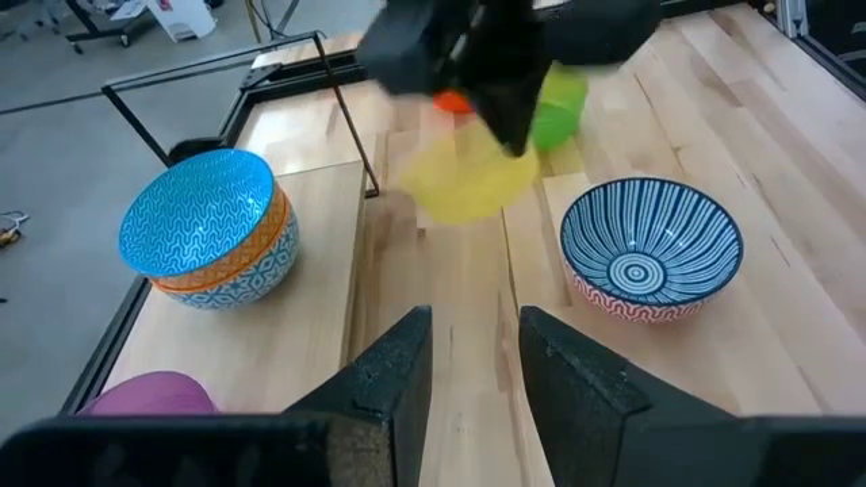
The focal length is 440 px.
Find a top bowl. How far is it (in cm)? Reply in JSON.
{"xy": [196, 211], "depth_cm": 36.2}
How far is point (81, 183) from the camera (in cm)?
247.0
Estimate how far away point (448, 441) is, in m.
0.32
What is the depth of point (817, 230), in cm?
36.2
